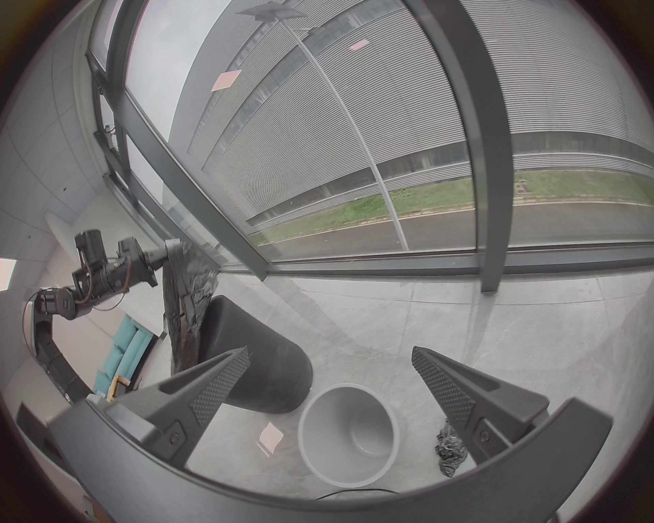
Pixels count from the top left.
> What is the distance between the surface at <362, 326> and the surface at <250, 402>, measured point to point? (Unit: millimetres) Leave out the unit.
509
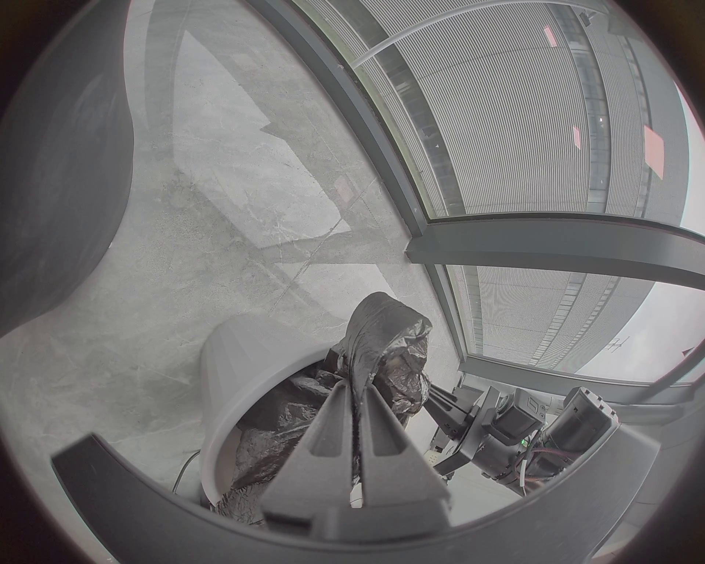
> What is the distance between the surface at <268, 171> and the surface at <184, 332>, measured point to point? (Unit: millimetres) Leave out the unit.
317
